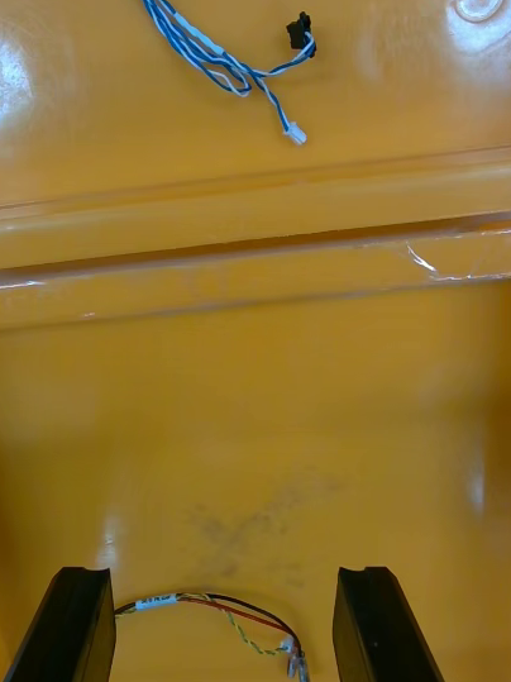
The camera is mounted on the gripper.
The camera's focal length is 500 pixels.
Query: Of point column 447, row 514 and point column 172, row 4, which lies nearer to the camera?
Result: point column 172, row 4
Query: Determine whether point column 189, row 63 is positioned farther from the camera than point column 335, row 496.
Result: no
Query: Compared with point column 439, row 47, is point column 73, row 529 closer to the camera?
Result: no
